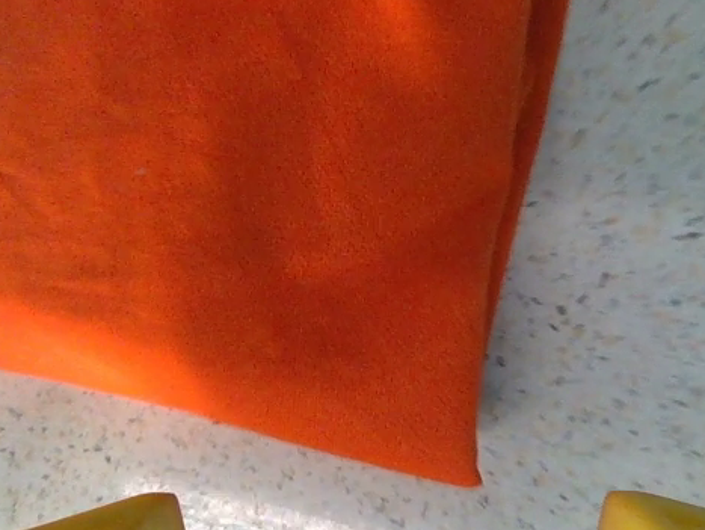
Point 346,280 appears at a camera distance of 15.6 cm.
In this image, the depth of point 473,145 is roughly 15.2 cm.
Point 344,219 is at a depth of 15.4 cm.
Relative to the camera, point 129,191 sits at a depth of 15.8 cm.
The distance from the camera to point 52,394 exceeds that to point 89,3 by 5.8 cm.
The Euclidean distance from point 471,65 to point 89,3 measures 10.3 cm.
The distance between the lens and point 471,65 is 15.0 cm.
